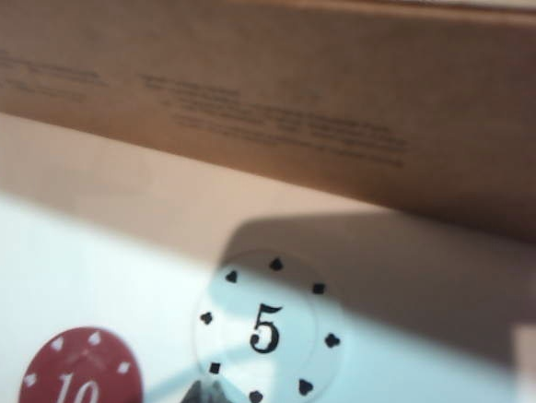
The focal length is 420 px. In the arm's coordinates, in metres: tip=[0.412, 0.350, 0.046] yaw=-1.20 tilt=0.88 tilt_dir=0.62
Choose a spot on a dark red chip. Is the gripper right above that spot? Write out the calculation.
Dark red chip: pixel (80, 389)
Spot straight below the gripper: (224, 380)
Gap right in the picture ~ -0.040 m
Gap up in the picture ~ -0.005 m
Picture right, in the arm's axes = (cos(yaw), sin(yaw)) = (cos(-1.20), sin(-1.20)) = (0.362, -0.932)
Picture up, in the arm's axes = (-sin(yaw), cos(yaw)) = (0.932, 0.362)
Move = gap right * picture right + gap up * picture up = -0.040 * (0.362, -0.932) + (-0.005) * (0.932, 0.362) = (-0.019, 0.035) m
Goal = tip + move = (0.412, 0.350) + (-0.019, 0.035) = (0.393, 0.385) m
Length of the move = sqrt((-0.019)**2 + 0.035**2) = 0.040 m
Lined up (within 0.02 m)? 0.040 >= 0.02, so no
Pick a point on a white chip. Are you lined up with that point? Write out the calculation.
White chip: pixel (271, 326)
Spot straight below the gripper: (224, 380)
Gap right in the picture ~ 0.012 m
Gap up in the picture ~ 0.012 m
Picture right, in the arm's axes = (cos(yaw), sin(yaw)) = (cos(-1.20), sin(-1.20)) = (0.362, -0.932)
Picture up, in the arm's axes = (-sin(yaw), cos(yaw)) = (0.932, 0.362)
Move = gap right * picture right + gap up * picture up = 0.012 * (0.362, -0.932) + 0.012 * (0.932, 0.362) = (0.016, -0.007) m
Goal = tip + move = (0.412, 0.350) + (0.016, -0.007) = (0.428, 0.343) m
Length of the move = sqrt(0.016**2 + (-0.007)**2) = 0.017 m
Lined up (within 0.02 m)? 0.017 < 0.02, so yes
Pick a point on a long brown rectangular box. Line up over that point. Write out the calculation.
Long brown rectangular box: pixel (390, 103)
Spot straight below the gripper: (224, 380)
Gap right in the picture ~ 0.042 m
Gap up in the picture ~ 0.043 m
Picture right, in the arm's axes = (cos(yaw), sin(yaw)) = (cos(-1.20), sin(-1.20)) = (0.362, -0.932)
Picture up, in the arm's axes = (-sin(yaw), cos(yaw)) = (0.932, 0.362)
Move = gap right * picture right + gap up * picture up = 0.042 * (0.362, -0.932) + 0.043 * (0.932, 0.362) = (0.055, -0.024) m
Goal = tip + move = (0.412, 0.350) + (0.055, -0.024) = (0.467, 0.326) m
Length of the move = sqrt(0.055**2 + (-0.024)**2) = 0.060 m
Lined up to begin with (within 0.02 m)? 0.060 >= 0.02, so no
